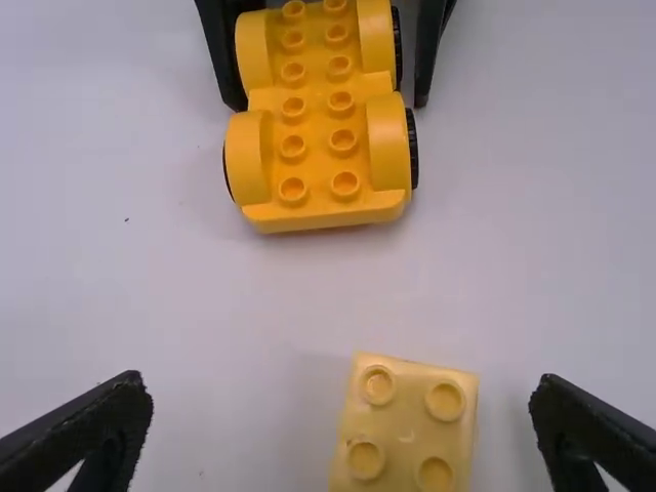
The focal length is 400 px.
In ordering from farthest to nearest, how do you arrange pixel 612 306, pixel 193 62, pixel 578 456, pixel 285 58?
1. pixel 193 62
2. pixel 285 58
3. pixel 612 306
4. pixel 578 456

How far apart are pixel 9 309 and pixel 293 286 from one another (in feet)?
0.350

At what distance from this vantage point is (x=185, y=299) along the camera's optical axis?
13.8cm

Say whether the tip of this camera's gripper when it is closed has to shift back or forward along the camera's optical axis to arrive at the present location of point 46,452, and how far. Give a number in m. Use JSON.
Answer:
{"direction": "back", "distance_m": 0.032}

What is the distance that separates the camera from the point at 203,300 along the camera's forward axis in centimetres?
13.7

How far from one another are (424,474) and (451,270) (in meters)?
0.062

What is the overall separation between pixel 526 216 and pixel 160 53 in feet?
0.579

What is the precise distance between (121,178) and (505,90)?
0.514 feet

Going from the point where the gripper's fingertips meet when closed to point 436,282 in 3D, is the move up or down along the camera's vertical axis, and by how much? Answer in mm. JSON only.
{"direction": "up", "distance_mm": 24}

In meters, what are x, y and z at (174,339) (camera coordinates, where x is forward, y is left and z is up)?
(0.133, 0.054, -0.030)

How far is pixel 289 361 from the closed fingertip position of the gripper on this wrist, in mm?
34

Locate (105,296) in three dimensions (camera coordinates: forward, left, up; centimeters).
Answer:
(14.2, 8.3, -1.7)

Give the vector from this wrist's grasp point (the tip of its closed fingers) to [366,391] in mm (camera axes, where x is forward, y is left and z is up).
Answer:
(4, -7, -1)

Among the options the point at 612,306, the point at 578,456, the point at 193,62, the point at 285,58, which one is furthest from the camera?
the point at 193,62

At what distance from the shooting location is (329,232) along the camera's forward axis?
140 millimetres

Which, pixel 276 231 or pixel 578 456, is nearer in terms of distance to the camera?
pixel 578 456

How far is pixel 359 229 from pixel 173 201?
7.3 centimetres

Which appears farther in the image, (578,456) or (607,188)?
(607,188)

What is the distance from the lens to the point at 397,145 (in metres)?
0.116

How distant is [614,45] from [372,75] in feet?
0.328

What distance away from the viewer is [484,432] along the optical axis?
11.1 cm

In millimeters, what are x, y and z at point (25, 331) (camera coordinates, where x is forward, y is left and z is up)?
(141, 111, -29)

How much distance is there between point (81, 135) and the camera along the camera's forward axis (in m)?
0.174

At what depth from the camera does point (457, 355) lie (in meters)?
0.119

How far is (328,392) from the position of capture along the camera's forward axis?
0.394 ft

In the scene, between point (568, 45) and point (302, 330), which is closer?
point (302, 330)

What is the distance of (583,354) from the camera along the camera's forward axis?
0.377 feet
